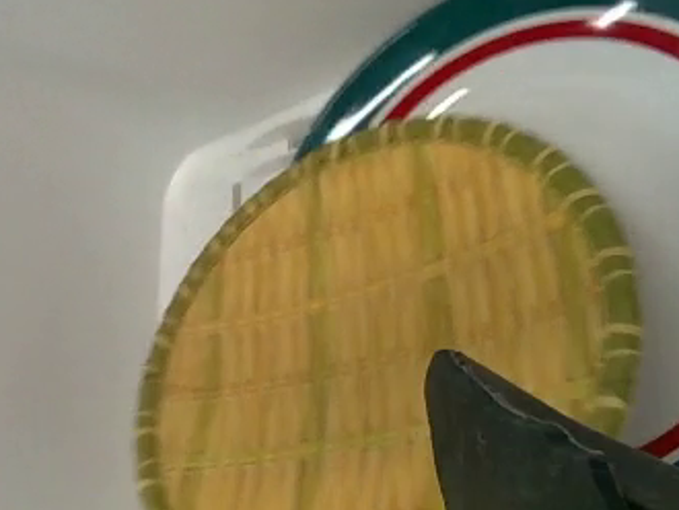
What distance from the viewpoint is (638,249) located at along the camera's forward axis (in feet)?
0.85

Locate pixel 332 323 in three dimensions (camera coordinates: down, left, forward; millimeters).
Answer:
(24, 3, 282)

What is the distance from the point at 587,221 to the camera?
0.24 m

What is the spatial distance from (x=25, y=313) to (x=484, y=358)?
19.4 centimetres

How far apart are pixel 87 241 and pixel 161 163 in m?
0.06

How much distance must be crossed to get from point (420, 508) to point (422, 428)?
0.083ft

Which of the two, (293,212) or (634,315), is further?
(293,212)

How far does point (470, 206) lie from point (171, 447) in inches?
5.28

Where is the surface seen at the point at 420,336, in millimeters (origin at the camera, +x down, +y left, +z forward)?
(26, -25, 258)

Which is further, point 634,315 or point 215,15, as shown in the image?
point 215,15

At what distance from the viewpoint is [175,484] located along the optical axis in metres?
0.28

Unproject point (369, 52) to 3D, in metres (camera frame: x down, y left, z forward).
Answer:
(-0.081, -0.011, 0.331)

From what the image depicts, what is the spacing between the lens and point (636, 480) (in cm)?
9.2

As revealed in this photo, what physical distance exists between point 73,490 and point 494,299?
196 millimetres

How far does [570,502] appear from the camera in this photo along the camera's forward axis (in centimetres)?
9.1

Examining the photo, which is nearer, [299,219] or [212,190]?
[299,219]

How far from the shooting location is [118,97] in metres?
0.35

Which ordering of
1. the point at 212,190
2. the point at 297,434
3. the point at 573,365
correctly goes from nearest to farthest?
the point at 573,365 → the point at 297,434 → the point at 212,190

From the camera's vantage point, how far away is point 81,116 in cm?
34.7

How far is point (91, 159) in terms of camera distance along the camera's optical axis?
0.36 metres

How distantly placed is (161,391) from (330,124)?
0.12m

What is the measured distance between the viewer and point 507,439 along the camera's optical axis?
0.367 feet

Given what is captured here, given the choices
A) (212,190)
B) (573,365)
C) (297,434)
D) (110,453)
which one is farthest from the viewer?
(212,190)
